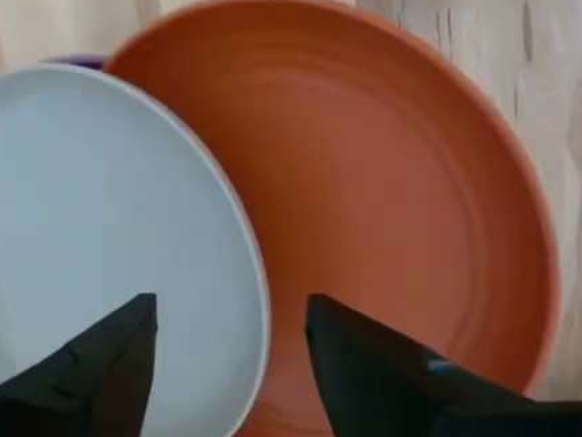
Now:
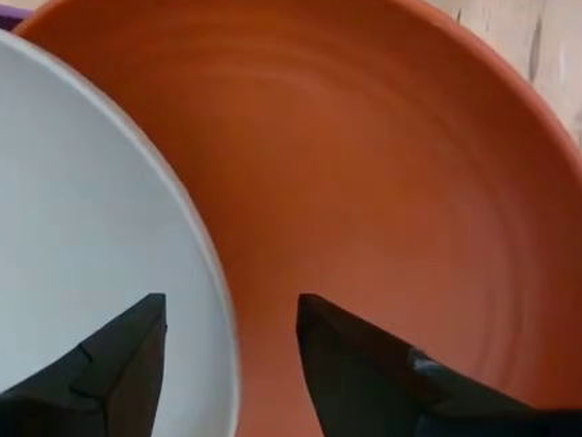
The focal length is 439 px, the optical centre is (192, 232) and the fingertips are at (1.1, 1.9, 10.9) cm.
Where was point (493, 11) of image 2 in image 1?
[480, 3]
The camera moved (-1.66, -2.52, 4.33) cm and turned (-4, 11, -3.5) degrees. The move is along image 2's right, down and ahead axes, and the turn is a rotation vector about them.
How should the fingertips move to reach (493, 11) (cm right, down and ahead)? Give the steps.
Match in image 1: (480, 3)
Lens distortion: small
With the camera's turn undone = (480, 3) rotated by (4, -11, 3.5) degrees = (392, 3)
Parallax in x = 392 − 493 = -101 px
Pixels from centre = 392 − 192 = 200 px
Depth = (focal length × move right − pixels from centre × move ahead) ÷ parallax = (439 × (-1.66) − 200 × 4.33) ÷ (-101) = (-728.74 − 866) ÷ (-101) = -1594.74 ÷ (-101) = 15.8 cm
Right of the camera ≈ 11.0 cm
Down from the camera ≈ -8.1 cm
From the fingertips = (right, down, depth) − fingertips = (11.0, -8.1, 15.8) − (1.1, 1.9, 10.9) = (9.9, -10.0, 4.9) cm
Between the fingers? no
